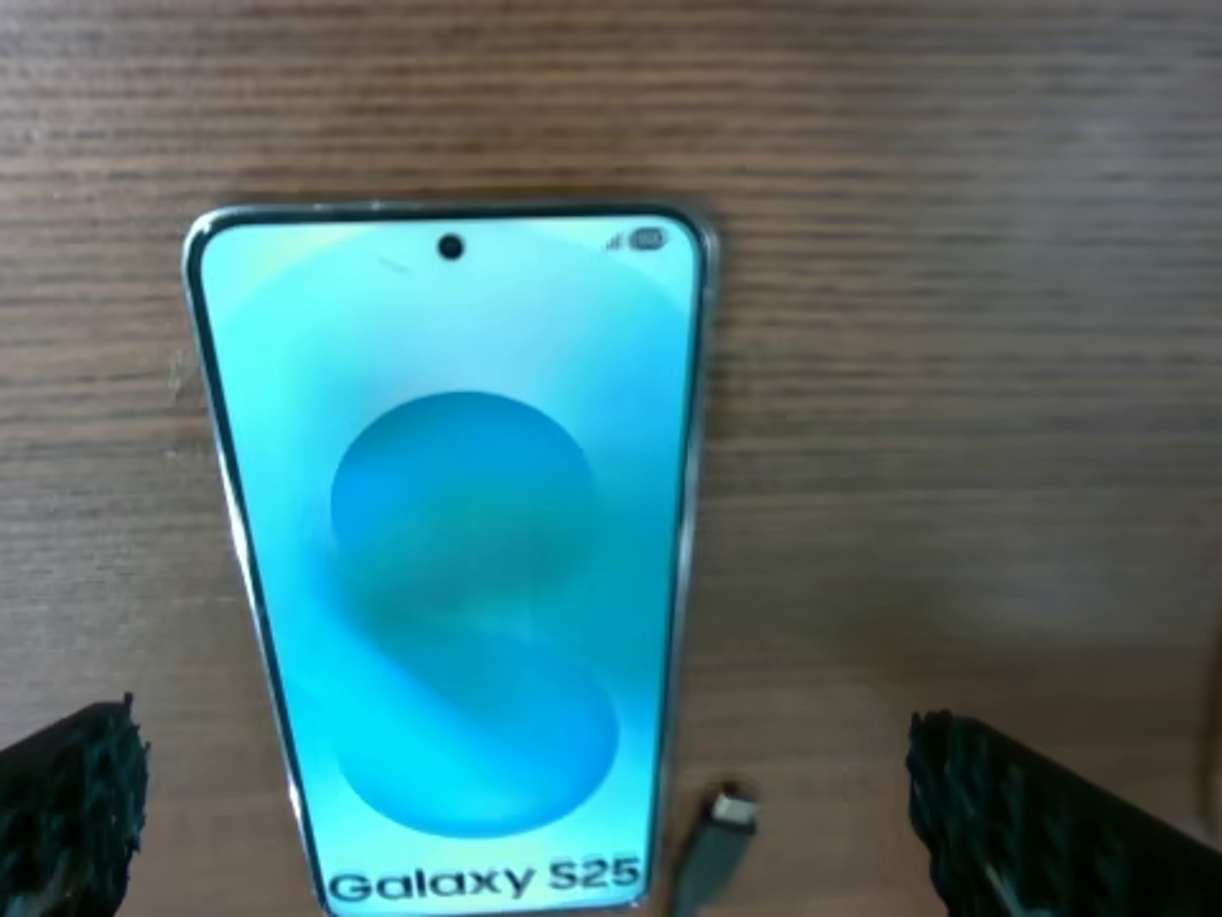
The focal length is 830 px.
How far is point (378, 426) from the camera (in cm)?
12.0
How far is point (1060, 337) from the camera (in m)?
0.134
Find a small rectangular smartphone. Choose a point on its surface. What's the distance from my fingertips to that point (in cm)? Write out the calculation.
Where the fingertips would meet: pixel (535, 753), depth ≈ 9.5 cm
Small rectangular smartphone: pixel (449, 347), depth ≈ 11.6 cm
Ahead = object depth - fingertip depth = 11.6 - 9.5 = 2.1 cm
Right of the fingertips ≈ -1.2 cm
Down from the fingertips ≈ -5.0 cm
Straight-line distance = √(ahead² + right² + down²) = √(2.1² + (-1.2)² + (-5.0)²) = 5.6 cm
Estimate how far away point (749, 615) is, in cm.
15.4
